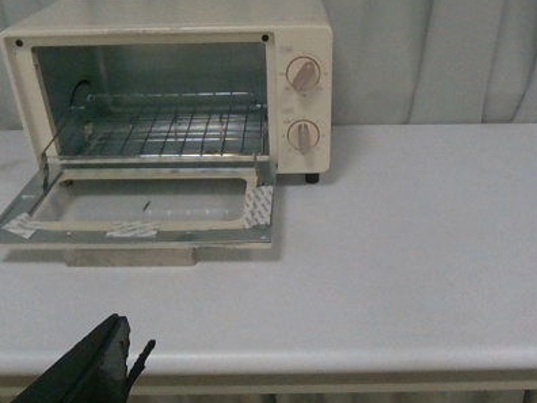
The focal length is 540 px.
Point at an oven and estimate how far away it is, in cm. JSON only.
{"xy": [166, 107], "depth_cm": 75.5}
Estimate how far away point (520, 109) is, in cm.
79.0
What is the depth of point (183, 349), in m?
0.453
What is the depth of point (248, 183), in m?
0.594
